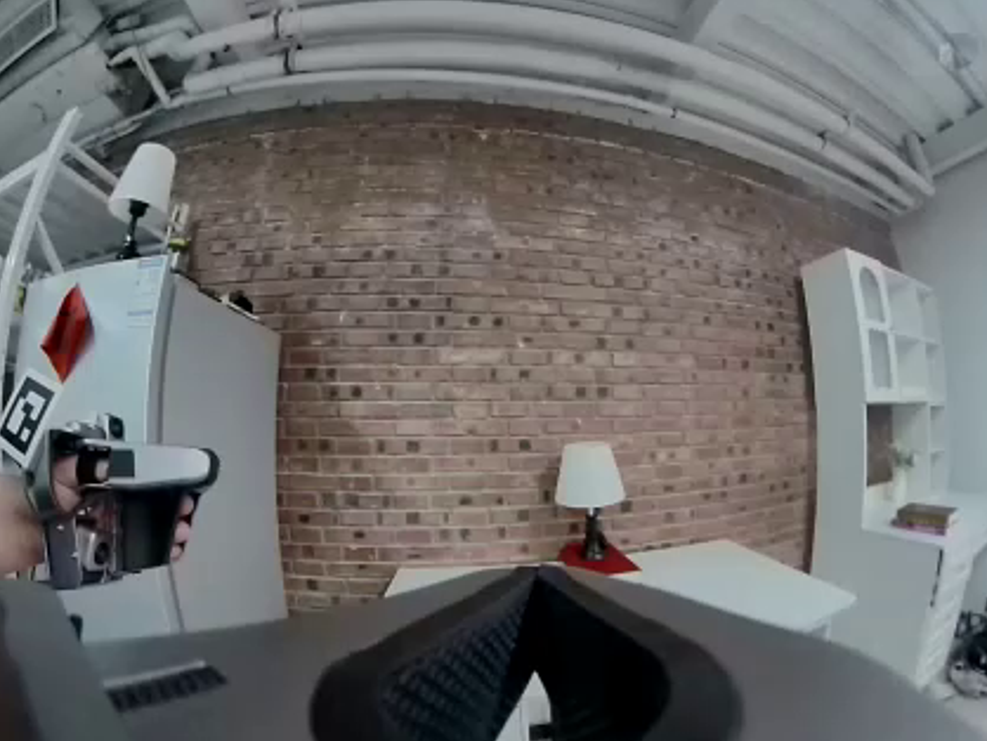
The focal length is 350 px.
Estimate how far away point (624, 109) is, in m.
1.34
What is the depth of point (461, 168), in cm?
121.7
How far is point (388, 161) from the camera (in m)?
1.17
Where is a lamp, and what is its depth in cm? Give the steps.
Location: (589, 482)
Edges: (555, 494), (613, 504)
Apparent size = sqrt((613 - 555)^2 + (504 - 494)^2) = 59 px
Physical size: about 17.5 cm
Depth = focal length * physical size / apparent size = 350 * 17.5 / 59 = 103.8 cm
